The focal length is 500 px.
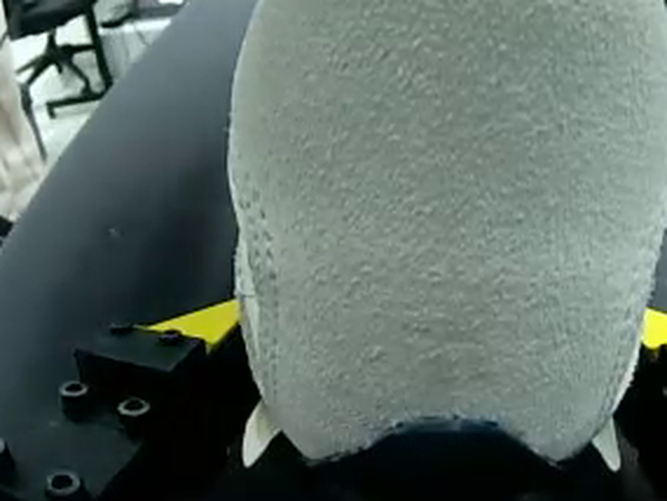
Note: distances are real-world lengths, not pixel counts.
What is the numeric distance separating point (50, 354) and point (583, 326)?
15.8 cm

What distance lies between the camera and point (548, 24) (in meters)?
0.047

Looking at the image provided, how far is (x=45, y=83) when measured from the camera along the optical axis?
6.897 ft

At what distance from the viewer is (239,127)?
0.063m

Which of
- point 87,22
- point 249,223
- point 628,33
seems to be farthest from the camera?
point 87,22

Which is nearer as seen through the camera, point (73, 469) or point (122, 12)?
point (73, 469)

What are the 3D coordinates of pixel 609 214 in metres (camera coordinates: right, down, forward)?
(0.034, -0.003, 0.054)

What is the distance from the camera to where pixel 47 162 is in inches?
64.85

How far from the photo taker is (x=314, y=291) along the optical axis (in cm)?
6.4

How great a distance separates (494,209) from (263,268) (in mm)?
31

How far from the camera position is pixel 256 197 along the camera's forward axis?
0.210 ft

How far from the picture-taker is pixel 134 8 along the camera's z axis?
5.580 feet

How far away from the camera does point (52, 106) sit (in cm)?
184.1

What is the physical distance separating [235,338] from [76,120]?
2.099 meters

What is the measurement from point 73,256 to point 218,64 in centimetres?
16.5

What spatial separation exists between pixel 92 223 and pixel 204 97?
0.341 ft

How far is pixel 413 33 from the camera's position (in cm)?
5.0

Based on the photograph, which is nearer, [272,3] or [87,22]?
[272,3]

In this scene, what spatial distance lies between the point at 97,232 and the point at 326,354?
15.4 cm

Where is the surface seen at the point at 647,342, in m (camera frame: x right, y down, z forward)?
(0.057, 0.021, 0.079)

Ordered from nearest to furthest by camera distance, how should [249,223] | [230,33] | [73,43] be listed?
[249,223] → [230,33] → [73,43]

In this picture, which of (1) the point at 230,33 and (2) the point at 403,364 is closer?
(2) the point at 403,364

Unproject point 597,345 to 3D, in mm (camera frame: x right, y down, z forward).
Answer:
(35, 15, 60)
